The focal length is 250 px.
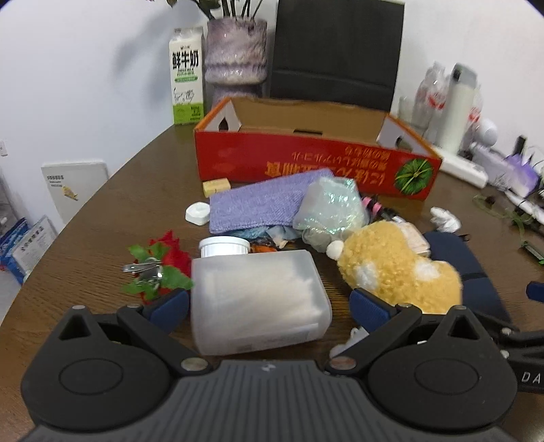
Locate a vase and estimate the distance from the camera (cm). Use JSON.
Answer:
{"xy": [236, 57], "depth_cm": 41.1}

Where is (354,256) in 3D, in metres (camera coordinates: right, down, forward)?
(0.059, 0.020, 0.169)

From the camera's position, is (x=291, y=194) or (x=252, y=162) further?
(x=252, y=162)

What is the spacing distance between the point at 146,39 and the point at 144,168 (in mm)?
450

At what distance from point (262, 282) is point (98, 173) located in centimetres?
89.3

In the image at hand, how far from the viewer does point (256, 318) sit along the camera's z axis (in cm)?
13.9

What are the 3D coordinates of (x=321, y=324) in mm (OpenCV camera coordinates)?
(32, 59, 145)

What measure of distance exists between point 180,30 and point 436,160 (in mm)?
561

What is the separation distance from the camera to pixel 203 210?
0.26m

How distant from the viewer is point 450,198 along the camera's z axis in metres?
0.34

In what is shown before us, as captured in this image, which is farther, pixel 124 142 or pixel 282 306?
pixel 124 142

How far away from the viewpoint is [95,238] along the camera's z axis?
0.23 meters

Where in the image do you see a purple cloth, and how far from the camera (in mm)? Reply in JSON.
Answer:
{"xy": [258, 201], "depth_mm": 246}

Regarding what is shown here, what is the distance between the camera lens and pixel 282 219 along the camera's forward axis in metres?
0.22

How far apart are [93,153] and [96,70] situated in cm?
30.5

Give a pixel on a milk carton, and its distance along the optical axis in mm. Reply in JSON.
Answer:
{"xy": [186, 74], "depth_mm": 461}

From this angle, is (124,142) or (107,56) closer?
(107,56)

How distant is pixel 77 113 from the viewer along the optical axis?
0.61 metres

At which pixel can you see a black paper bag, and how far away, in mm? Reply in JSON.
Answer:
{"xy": [336, 51], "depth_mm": 401}

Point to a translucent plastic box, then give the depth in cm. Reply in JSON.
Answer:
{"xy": [257, 299], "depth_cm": 14.6}

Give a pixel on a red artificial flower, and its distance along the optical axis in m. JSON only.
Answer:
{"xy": [159, 268], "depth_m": 0.160}

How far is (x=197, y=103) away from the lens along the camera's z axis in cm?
51.0

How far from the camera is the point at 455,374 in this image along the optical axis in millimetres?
44
